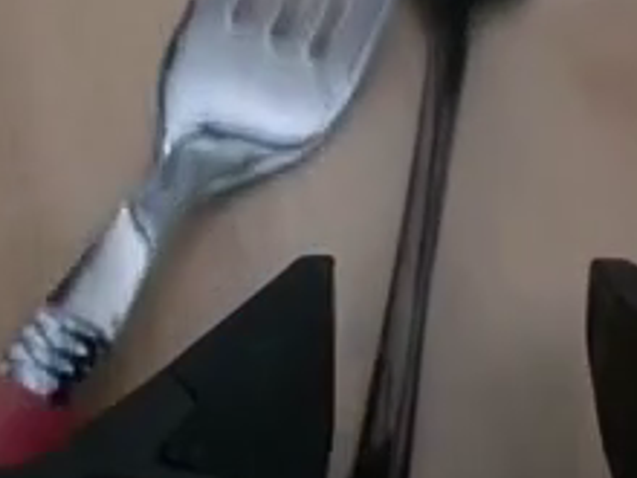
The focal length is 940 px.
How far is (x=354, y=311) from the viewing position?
0.12 metres

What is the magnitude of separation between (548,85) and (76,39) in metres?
0.07

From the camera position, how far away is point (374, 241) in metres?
0.12

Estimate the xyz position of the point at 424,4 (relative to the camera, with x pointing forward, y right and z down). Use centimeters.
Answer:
(13.4, 1.6, -3.4)

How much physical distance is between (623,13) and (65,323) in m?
0.09

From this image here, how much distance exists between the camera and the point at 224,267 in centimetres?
12.1

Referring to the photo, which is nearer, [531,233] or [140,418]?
[140,418]

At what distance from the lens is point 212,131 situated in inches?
4.95

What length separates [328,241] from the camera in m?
0.12

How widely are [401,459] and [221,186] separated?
41 millimetres

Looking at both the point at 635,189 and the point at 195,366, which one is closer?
the point at 195,366

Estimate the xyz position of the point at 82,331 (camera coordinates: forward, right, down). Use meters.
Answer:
(0.112, -0.027, 0.010)

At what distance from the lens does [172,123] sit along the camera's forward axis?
12.6cm

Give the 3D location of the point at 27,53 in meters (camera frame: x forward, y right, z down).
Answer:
(0.132, -0.040, -0.026)

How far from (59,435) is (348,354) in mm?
35

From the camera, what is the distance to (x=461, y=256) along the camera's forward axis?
0.400 feet

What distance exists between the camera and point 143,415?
0.227 feet

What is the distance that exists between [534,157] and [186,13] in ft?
0.17

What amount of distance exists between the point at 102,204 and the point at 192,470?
0.07m

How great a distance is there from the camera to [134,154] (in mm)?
126

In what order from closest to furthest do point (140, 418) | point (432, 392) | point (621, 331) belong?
point (140, 418)
point (621, 331)
point (432, 392)

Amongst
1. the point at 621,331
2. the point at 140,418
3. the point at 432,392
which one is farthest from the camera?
the point at 432,392

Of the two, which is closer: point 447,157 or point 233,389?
point 233,389
